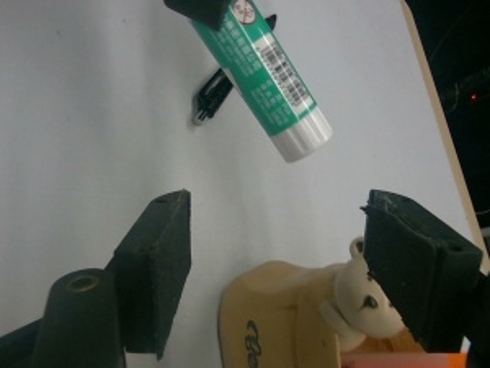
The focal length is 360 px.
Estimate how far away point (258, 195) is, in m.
0.232
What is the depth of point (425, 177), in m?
0.389
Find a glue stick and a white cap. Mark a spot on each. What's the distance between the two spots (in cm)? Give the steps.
Glue stick: pixel (245, 48), depth ≈ 13.4 cm
White cap: pixel (307, 134), depth ≈ 14.3 cm
Difference across the image ≈ 4.0 cm
Depth difference = 14.3 − 13.4 = 0.9 cm
Straight-line distance = √(difference across the image² + depth difference²) = √(4.0² + 0.9²) = 4.1 cm
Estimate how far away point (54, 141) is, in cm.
16.4
